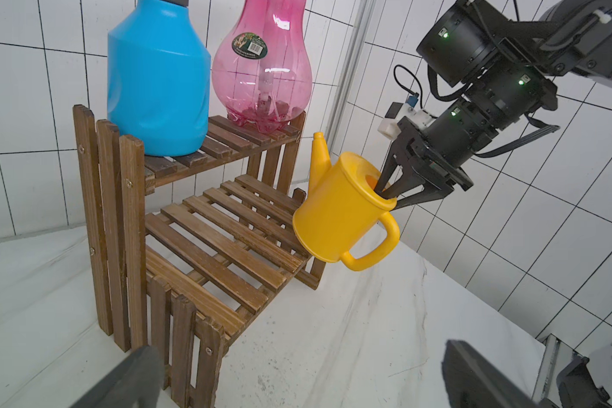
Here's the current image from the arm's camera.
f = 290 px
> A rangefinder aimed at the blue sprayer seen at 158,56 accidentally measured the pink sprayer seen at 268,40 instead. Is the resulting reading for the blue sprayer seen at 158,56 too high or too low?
too high
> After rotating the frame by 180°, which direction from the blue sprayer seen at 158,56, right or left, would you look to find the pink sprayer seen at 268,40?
left
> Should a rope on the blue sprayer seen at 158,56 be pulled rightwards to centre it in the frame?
yes
